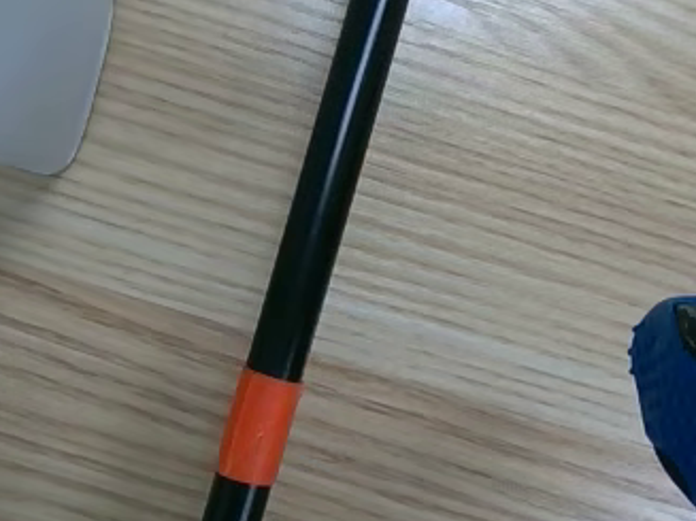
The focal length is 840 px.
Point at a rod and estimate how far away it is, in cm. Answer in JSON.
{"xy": [273, 377], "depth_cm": 16.3}
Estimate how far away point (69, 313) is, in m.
0.182
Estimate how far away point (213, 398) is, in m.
0.187
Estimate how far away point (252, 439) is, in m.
0.161
